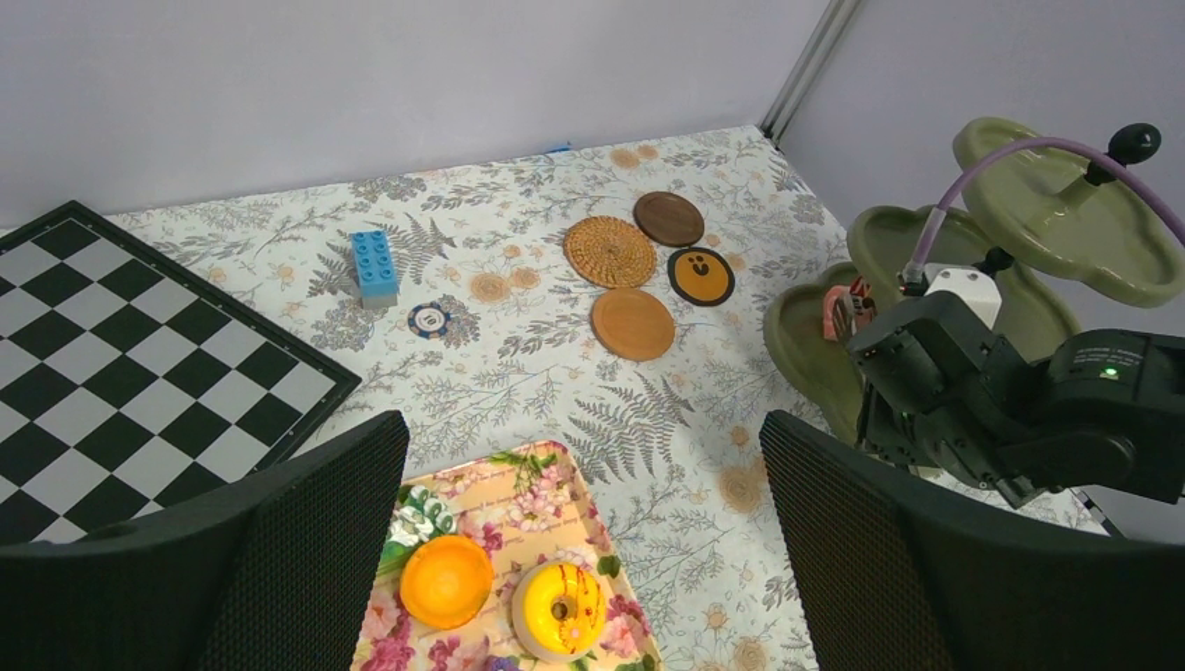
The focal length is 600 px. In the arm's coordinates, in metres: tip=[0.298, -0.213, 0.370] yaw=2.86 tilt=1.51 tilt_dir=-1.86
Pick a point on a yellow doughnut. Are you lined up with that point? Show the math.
Yellow doughnut: pixel (556, 614)
Spot straight below the gripper: (470, 652)
Gap right in the image ≈ 0.060 m
Gap up in the image ≈ 0.028 m
Image right, in the arm's axes = (cos(yaw), sin(yaw)) = (cos(2.86), sin(2.86)) = (-0.961, 0.278)
Image up, in the arm's axes = (-sin(yaw), cos(yaw)) = (-0.278, -0.961)
Move = gap right · image right + gap up · image up = 0.060 · (-0.961, 0.278) + 0.028 · (-0.278, -0.961) = (-0.065, -0.010) m
New position = tip + move = (0.298, -0.213) + (-0.065, -0.010) = (0.233, -0.223) m
Distance to move = √((-0.065)² + (-0.010)²) = 0.066 m
Lined up (within 0.02 m)? 0.066 ≥ 0.02, so no
